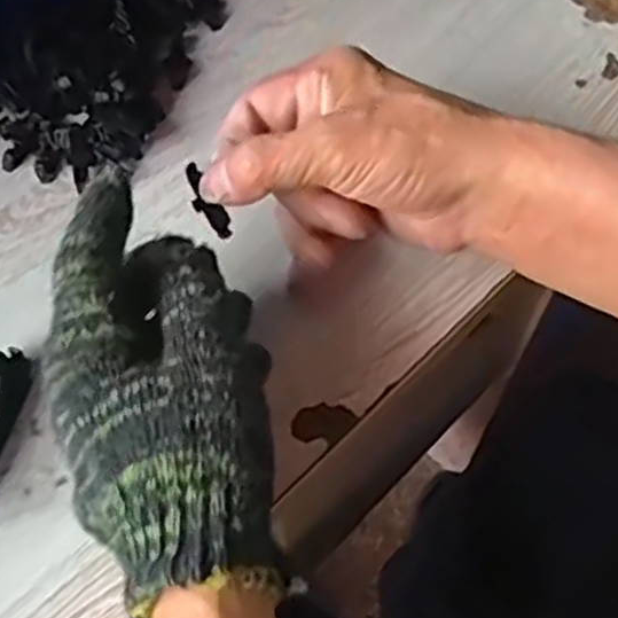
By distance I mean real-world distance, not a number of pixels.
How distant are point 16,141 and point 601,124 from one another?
30.1cm

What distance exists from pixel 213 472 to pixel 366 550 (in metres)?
0.86

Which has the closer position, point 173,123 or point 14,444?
point 14,444

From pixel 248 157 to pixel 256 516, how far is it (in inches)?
5.72

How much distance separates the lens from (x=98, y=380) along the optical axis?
29.9 centimetres

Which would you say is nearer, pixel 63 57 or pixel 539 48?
pixel 63 57

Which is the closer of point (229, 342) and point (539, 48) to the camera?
point (229, 342)

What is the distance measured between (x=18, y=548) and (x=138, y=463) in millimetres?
101

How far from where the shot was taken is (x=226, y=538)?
284 millimetres

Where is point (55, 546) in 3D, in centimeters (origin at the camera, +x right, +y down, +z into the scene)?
(-10.4, 9.8, 35.6)

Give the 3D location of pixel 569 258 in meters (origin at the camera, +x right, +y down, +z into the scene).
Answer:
(0.104, -0.020, 0.358)

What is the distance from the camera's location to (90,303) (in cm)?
31.4

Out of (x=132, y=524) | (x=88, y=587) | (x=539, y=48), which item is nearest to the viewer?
(x=132, y=524)

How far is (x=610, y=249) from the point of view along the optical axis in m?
0.34

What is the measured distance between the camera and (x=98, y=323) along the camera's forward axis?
1.017ft

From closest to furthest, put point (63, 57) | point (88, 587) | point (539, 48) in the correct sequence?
point (88, 587), point (63, 57), point (539, 48)

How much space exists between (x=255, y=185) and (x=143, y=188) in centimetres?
10.4

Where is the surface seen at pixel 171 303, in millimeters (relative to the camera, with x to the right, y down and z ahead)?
(-51, -2, 325)

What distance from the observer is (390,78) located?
1.210ft

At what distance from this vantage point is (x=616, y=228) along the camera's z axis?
0.34m

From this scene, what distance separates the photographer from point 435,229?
1.237 feet

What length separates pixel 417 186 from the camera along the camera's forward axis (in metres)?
0.35

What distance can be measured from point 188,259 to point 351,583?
82.1 cm
